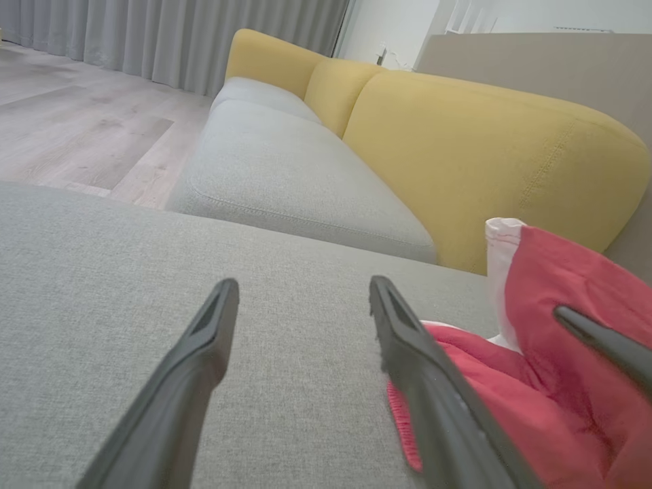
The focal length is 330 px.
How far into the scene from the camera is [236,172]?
640 mm

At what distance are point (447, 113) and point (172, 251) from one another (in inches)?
32.86

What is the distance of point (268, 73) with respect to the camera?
259.7 cm

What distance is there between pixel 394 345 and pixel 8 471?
0.629ft

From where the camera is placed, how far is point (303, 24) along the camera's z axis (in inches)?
130.01

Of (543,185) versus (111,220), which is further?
(543,185)

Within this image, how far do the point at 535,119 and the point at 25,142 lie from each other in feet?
5.537

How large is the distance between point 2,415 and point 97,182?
122.2 cm

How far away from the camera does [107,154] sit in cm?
137.1

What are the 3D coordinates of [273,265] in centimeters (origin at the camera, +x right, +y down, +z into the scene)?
(-5.7, 2.3, 35.5)

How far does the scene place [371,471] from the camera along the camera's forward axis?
0.197 m

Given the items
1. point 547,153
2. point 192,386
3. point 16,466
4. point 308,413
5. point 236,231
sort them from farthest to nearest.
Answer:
1. point 547,153
2. point 236,231
3. point 308,413
4. point 16,466
5. point 192,386

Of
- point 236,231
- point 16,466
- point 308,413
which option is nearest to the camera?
point 16,466

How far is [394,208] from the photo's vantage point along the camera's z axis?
0.795 m

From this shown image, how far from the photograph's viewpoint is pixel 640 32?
1058 millimetres

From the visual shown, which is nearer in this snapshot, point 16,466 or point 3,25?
point 16,466

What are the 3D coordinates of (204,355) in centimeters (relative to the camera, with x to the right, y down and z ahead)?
(-2.8, 2.6, 7.5)

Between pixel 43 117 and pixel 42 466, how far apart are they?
195.2 cm

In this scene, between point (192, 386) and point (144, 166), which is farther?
point (144, 166)

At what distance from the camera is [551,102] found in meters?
0.695

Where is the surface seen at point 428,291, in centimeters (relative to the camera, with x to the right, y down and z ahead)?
(12.7, 5.8, 42.2)

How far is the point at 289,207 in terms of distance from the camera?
2.027ft

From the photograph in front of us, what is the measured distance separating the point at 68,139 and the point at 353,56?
224.9 centimetres
